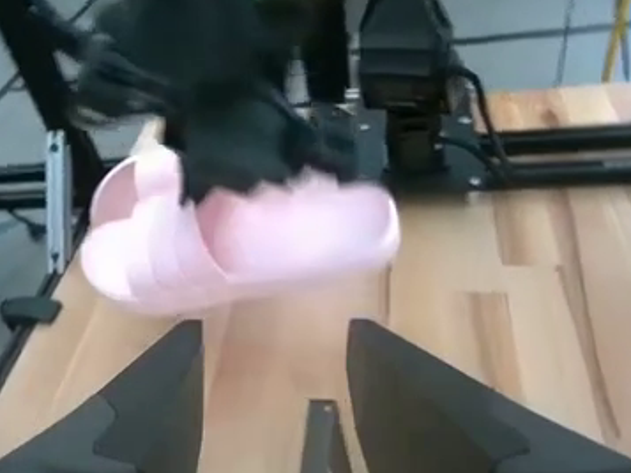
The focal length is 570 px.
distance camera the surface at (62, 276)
It's 578 millimeters away.
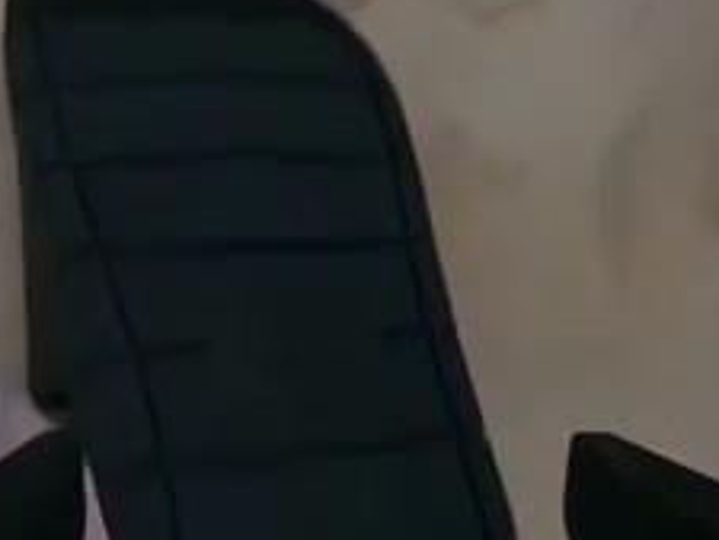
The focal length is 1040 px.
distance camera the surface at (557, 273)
It's 347 millimeters away.
